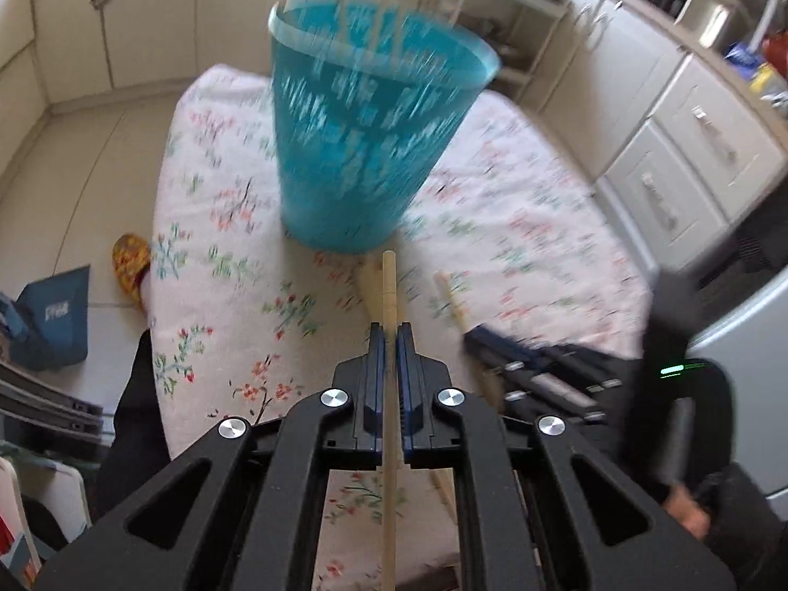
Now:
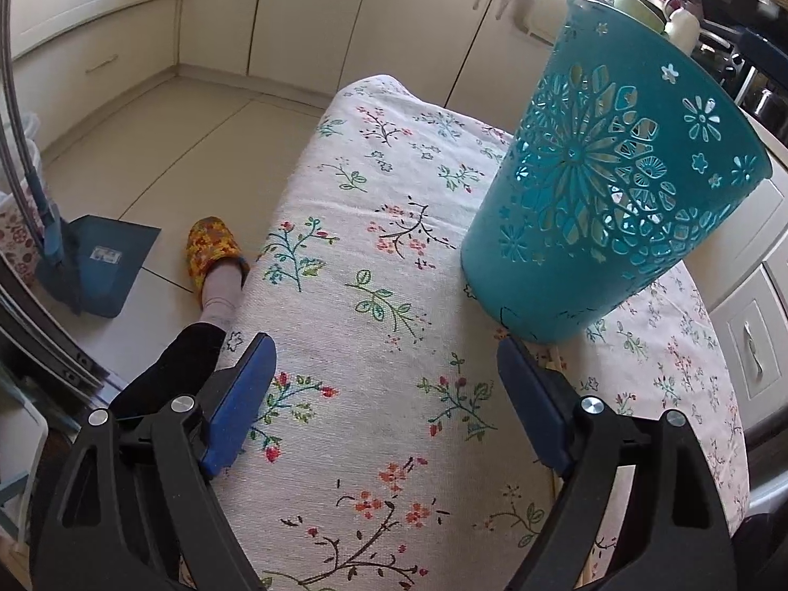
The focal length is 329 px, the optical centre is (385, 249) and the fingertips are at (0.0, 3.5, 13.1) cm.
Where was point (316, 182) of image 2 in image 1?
[170, 197]
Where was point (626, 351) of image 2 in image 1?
[454, 237]
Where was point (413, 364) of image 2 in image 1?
[256, 297]
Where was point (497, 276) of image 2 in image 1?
[297, 219]
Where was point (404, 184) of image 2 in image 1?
[232, 169]
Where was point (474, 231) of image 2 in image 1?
[279, 189]
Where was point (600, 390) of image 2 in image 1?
[422, 277]
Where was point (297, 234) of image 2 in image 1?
[167, 240]
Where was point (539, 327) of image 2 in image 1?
[340, 245]
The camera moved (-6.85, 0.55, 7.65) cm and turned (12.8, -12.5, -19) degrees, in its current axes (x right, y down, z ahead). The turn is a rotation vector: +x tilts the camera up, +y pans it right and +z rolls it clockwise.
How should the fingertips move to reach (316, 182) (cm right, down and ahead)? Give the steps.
Match in image 1: (170, 197)
Lens distortion: too large to triangulate
Depth by eye ≈ 19.6 cm
Right of the camera = (x − centre x) × depth ÷ focal length = (316 − 385) × 19.6 ÷ 329 = -4.1 cm
Down from the camera = (y − centre y) × depth ÷ focal length = (182 − 249) × 19.6 ÷ 329 = -4.0 cm
Offset = (right, down, depth) − fingertips = (-4.1, -4.0, 19.6) − (0.0, 3.5, 13.1) = (-4.1, -7.5, 6.5) cm
Between the fingers? no
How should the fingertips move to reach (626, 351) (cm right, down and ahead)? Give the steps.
Match in image 1: (454, 237)
Lens distortion: too large to triangulate
Depth by eye ≈ 18.5 cm
Right of the camera ≈ 17.8 cm
Down from the camera ≈ 7.6 cm
Offset = (right, down, depth) − fingertips = (17.8, 7.6, 18.5) − (0.0, 3.5, 13.1) = (17.8, 4.1, 5.4) cm
Between the fingers? no
